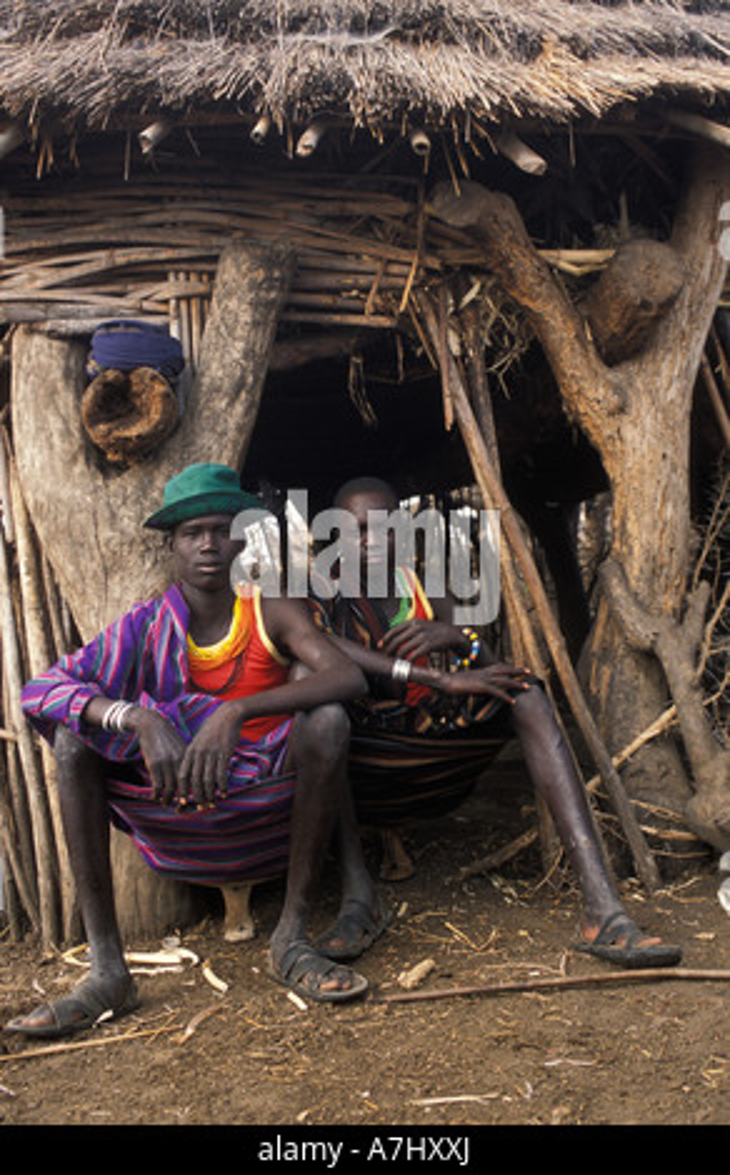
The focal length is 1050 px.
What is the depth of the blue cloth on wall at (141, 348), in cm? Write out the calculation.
Edges: (90, 346), (183, 354)
Real size ≈ 32.2 cm
Apparent size = √((183 − 90)² + (354 − 346)²) = 93 px
Depth = focal length × real size / apparent size = 1050 × 32.2 / 93 = 363.5 cm
